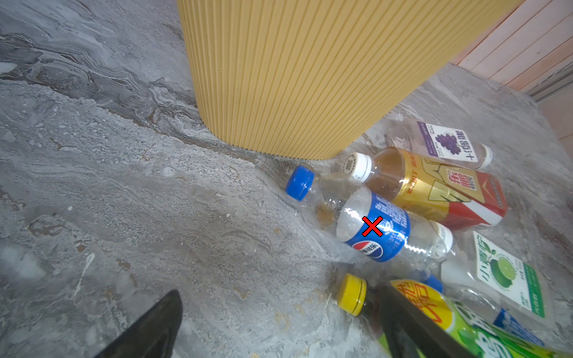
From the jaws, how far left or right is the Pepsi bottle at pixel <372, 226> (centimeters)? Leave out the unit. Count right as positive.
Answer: 8.2
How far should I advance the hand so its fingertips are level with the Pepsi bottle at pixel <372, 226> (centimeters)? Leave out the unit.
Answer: 8.0
